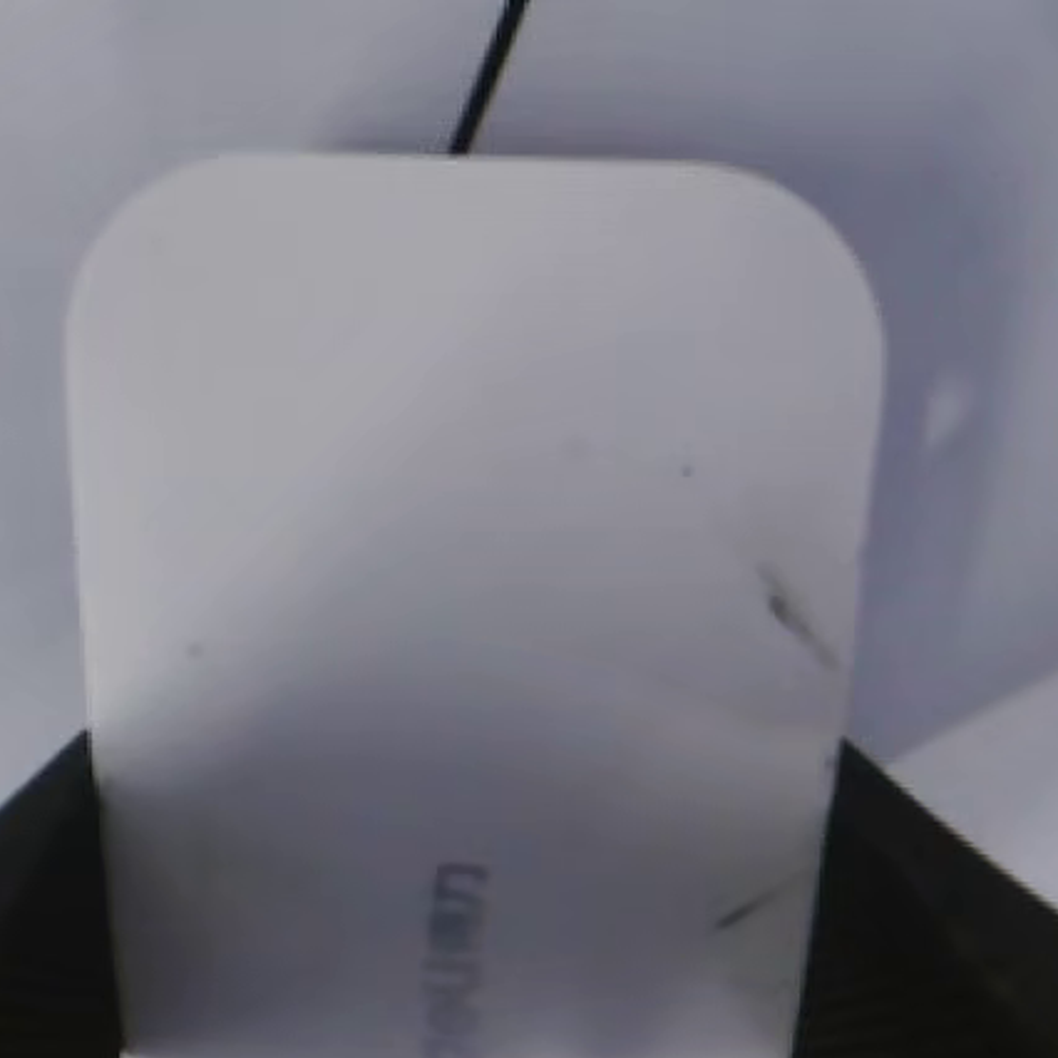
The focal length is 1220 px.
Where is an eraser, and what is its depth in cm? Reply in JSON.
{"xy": [460, 545], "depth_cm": 9.3}
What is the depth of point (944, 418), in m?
0.11
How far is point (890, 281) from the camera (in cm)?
10.6
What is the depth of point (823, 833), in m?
0.10
